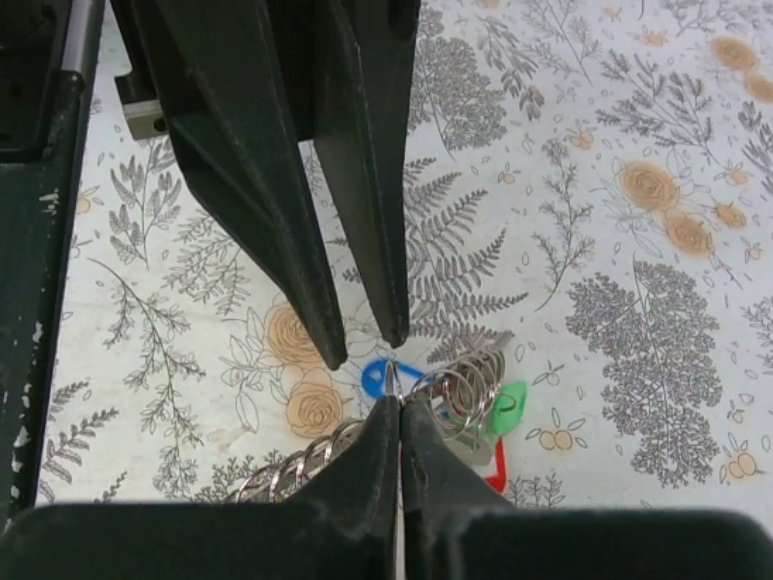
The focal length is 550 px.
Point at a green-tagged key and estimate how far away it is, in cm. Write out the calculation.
Pixel: (514, 394)
Endpoints: (501, 436), (515, 382)
Size in pixels = √((515 − 501)² + (436 − 382)²) = 56 px
Actual size ≈ 2.8 cm
Depth = focal length × actual size / size in pixels = 550 × 2.8 / 56 = 27.5 cm
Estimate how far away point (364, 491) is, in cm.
8.5
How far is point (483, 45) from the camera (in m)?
0.386
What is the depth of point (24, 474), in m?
0.223
